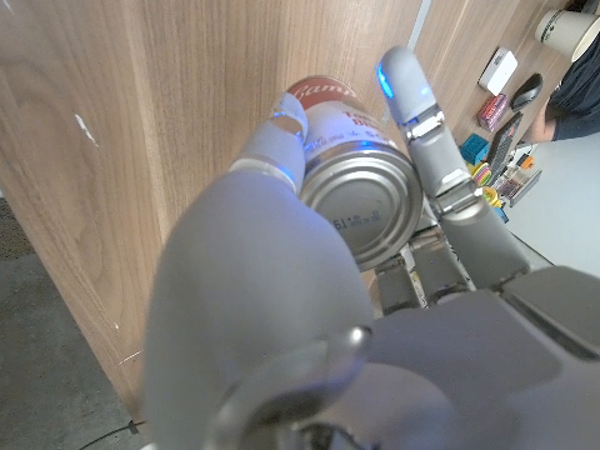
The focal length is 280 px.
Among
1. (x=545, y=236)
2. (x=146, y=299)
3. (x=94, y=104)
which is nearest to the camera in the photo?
(x=94, y=104)

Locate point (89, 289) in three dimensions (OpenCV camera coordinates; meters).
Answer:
(-0.247, 0.071, 0.353)

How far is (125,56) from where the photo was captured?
0.24m

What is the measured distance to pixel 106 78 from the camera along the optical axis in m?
0.25

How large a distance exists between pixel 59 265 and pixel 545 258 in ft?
8.51

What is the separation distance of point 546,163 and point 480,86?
5.492 feet

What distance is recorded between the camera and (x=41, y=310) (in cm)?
104.0

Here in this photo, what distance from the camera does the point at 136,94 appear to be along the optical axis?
26.4cm

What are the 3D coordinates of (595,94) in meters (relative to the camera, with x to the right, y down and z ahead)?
(1.258, -0.511, 1.078)

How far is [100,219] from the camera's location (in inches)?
12.25

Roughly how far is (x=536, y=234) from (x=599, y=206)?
0.38 meters

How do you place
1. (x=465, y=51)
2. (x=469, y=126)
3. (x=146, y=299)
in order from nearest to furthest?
(x=146, y=299)
(x=465, y=51)
(x=469, y=126)

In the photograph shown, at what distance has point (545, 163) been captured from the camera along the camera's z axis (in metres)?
1.77

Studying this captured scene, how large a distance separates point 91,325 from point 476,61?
75.0 centimetres

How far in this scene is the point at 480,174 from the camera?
0.89m

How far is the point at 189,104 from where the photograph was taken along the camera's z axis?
29.1 centimetres

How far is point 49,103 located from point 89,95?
0.03 m

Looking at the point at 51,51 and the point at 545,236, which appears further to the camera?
the point at 545,236

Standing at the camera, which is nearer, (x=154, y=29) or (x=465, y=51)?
(x=154, y=29)

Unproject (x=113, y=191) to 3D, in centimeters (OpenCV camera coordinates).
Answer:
(-18.5, -3.0, 30.2)

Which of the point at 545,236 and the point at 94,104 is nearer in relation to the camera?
the point at 94,104

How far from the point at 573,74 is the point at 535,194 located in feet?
3.43

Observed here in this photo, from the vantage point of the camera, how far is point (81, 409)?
2.822ft
